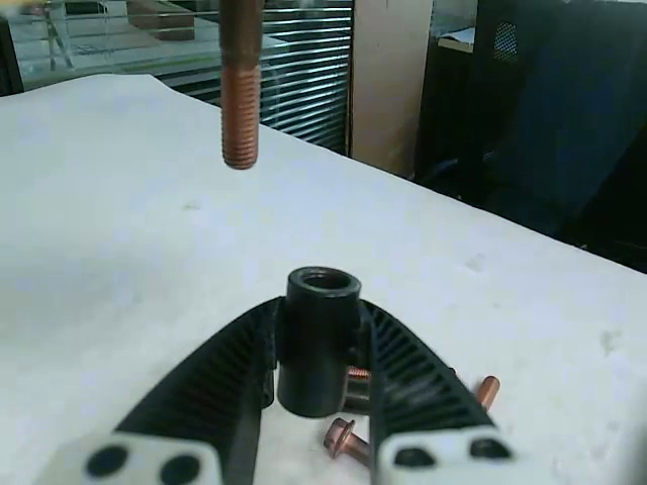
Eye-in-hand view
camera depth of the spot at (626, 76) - 39 cm
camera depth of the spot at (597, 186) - 43 cm
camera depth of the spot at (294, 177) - 48 cm
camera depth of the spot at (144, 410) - 8 cm
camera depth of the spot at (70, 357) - 25 cm
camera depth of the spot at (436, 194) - 48 cm
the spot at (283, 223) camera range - 40 cm
